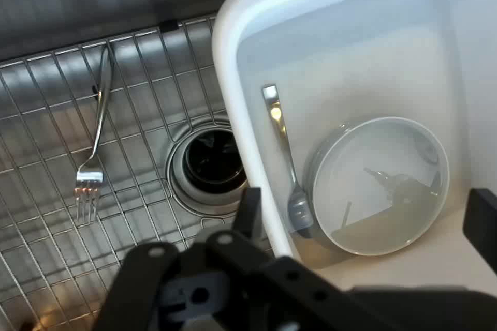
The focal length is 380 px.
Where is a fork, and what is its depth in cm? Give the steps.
Position in the image: (89, 180)
Edge pixels: (84, 223), (105, 45)
Apparent span = sqrt((105 - 84)^2 + (223 - 45)^2) = 179 px
Real span ≈ 21.0 cm
Distance = focal length * real span / apparent span = 380 * 21.0 / 179 = 44.6 cm
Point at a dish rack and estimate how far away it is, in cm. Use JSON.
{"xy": [38, 262], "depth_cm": 45.4}
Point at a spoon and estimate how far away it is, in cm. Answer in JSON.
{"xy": [301, 216], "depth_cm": 46.7}
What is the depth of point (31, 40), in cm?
34.8
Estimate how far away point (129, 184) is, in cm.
45.8
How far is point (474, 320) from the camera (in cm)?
8.6
